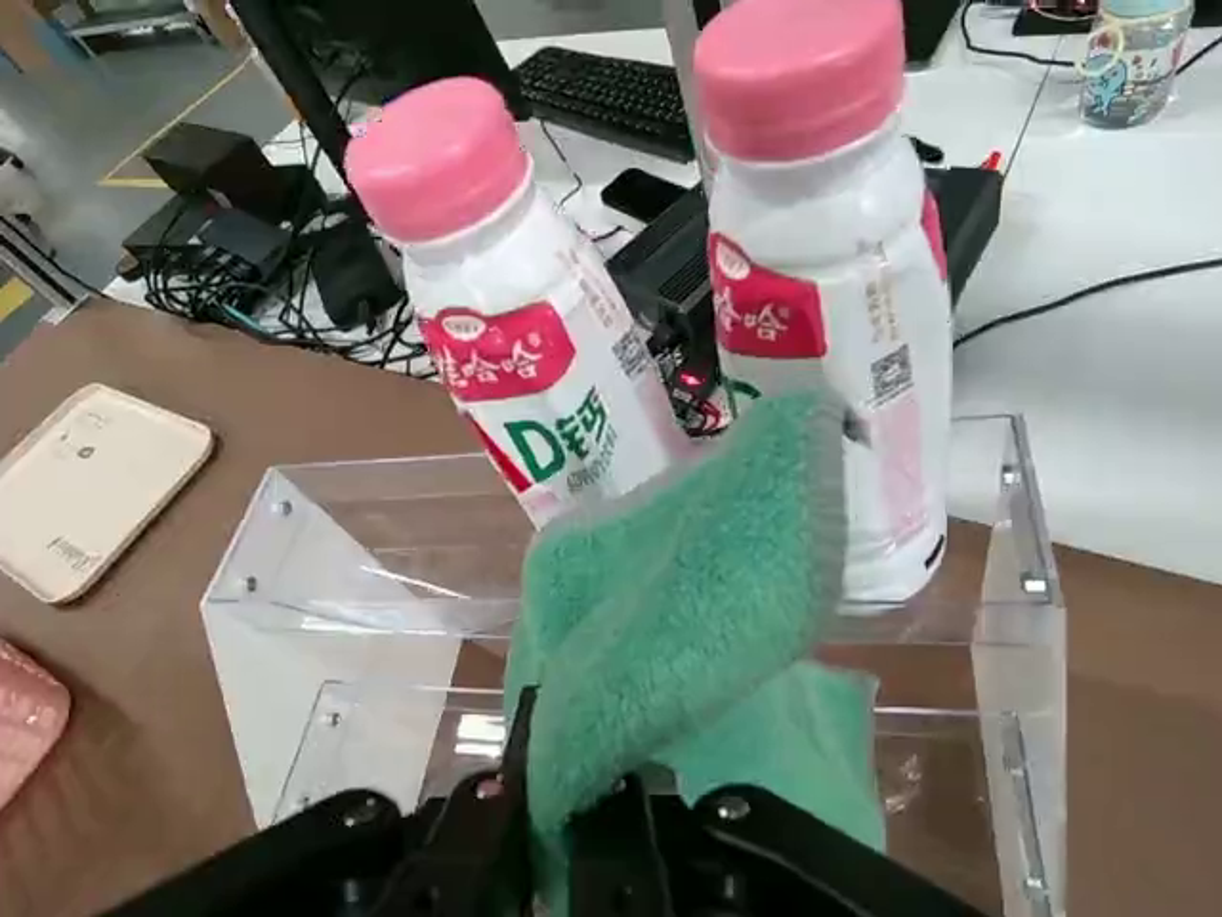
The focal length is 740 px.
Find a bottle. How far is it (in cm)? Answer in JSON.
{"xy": [825, 234], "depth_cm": 15.4}
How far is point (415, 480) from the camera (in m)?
0.36
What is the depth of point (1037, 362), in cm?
54.1
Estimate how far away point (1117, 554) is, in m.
0.44
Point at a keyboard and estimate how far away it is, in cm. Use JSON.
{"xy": [625, 104], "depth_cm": 92.7}
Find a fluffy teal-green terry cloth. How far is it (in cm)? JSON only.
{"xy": [676, 602], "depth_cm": 11.6}
